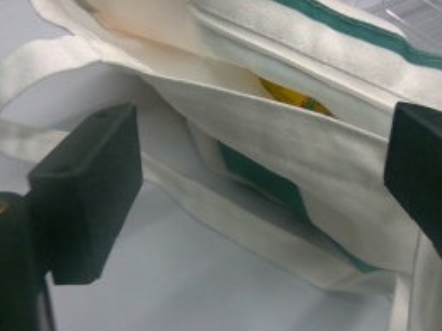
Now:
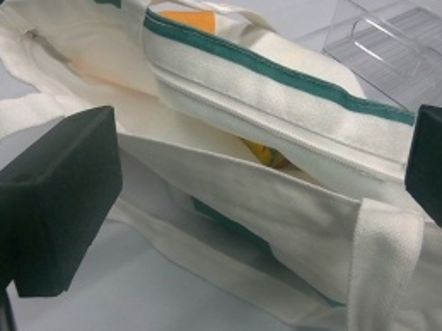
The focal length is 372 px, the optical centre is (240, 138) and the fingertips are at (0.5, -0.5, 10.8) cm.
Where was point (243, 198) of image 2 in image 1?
[296, 150]
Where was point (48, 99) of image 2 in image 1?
[84, 43]
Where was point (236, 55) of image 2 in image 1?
out of view
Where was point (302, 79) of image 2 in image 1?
[362, 27]
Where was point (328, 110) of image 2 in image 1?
[389, 61]
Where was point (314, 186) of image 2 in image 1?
[379, 137]
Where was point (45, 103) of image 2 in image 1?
[80, 46]
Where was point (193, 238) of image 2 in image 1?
[224, 198]
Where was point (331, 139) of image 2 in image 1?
[391, 92]
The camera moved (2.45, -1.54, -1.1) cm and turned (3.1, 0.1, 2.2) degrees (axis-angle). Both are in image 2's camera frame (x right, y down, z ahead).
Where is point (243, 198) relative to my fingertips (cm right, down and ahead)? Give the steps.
In image 1: (296, 150)
Lens distortion: small
Without the rotation = (296, 150) rotated by (-3.1, -0.1, -2.2) degrees = (296, 168)
Disparity in x = 296 - 243 = 53 px
Pixels from centre = 296 - 240 = 56 px
Depth = (focal length · move right - pixels from centre · move ahead) / disparity = (372 · 2.45 - 56 · (-1.1)) / 53 = (911.4 - (-61.6)) / 53 = 973 / 53 = 18.4 cm
Right of the camera = (x - centre x) · depth / focal length = (243 - 240) · 18.4 / 372 = 0.1 cm
Down from the camera = (y - centre y) · depth / focal length = (198 - 138) · 18.4 / 372 = 3.0 cm
Offset = (right, down, depth) - fingertips = (0.1, 3.0, 18.4) - (0.5, -0.5, 10.8) = (-0.4, 3.5, 7.6) cm
If I closed now, would that point be between the fingertips? no
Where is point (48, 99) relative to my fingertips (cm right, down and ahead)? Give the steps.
In image 1: (84, 43)
Lens distortion: small
Without the rotation = (84, 43) rotated by (-3.1, -0.1, -2.2) degrees = (82, 70)
Disparity in x = 82 - 48 = 34 px
Pixels from centre = 82 - 240 = -158 px
Depth = (focal length · move right - pixels from centre · move ahead) / disparity = (372 · 2.45 - (-158) · (-1.1)) / 34 = (911.4 - 173.8) / 34 = 737.6 / 34 = 21.7 cm
Right of the camera = (x - centre x) · depth / focal length = (48 - 240) · 21.7 / 372 = -11.2 cm
Down from the camera = (y - centre y) · depth / focal length = (99 - 138) · 21.7 / 372 = -2.3 cm
Offset = (right, down, depth) - fingertips = (-11.2, -2.3, 21.7) - (0.5, -0.5, 10.8) = (-11.7, -1.8, 10.9) cm
If I closed now, would that point be between the fingertips? no
